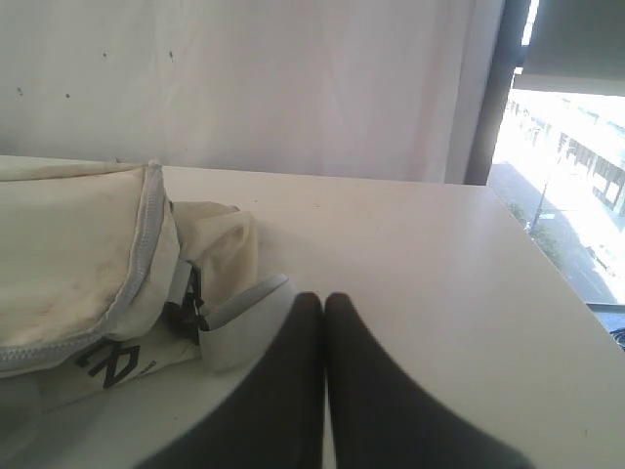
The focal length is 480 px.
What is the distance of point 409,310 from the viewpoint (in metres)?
0.458

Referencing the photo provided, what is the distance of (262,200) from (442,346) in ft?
1.083

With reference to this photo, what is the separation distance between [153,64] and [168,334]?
0.490 meters

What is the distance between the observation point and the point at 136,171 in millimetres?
428

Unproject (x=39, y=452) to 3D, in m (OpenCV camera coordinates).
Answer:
(-0.171, 0.150, 0.305)

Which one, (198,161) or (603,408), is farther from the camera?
(198,161)

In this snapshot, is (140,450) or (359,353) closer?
(359,353)

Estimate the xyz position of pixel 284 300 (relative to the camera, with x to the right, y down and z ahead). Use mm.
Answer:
(-22, 72, 399)

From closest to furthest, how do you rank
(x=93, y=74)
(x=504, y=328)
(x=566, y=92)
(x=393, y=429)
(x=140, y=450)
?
(x=393, y=429) < (x=140, y=450) < (x=504, y=328) < (x=93, y=74) < (x=566, y=92)

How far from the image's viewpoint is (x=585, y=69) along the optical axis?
1021 mm

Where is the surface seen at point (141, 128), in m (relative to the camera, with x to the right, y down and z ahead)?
(-0.270, -0.135, 0.766)

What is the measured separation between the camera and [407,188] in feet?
2.399

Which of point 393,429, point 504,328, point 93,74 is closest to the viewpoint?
point 393,429

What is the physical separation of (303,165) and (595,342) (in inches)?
19.31

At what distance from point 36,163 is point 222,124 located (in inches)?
10.84

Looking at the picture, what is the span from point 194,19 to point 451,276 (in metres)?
0.505

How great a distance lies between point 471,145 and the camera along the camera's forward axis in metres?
1.026

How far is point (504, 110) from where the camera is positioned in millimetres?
1005

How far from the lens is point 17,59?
28.45 inches

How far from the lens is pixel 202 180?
709 mm

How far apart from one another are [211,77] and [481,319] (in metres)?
0.519

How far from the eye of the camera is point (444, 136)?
2.570 ft

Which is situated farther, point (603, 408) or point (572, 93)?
point (572, 93)
